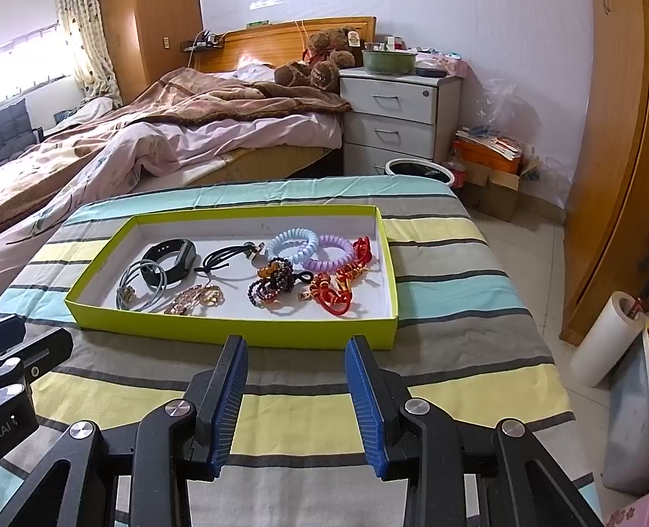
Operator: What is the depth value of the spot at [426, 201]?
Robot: 39.8 centimetres
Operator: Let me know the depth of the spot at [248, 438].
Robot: 17.7 centimetres
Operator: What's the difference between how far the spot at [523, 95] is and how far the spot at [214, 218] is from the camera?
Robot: 79.3 centimetres
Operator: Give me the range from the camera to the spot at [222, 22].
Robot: 185.8 centimetres
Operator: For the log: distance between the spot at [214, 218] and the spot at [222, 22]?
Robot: 238.3 centimetres
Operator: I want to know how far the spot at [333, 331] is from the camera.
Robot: 21.5 centimetres
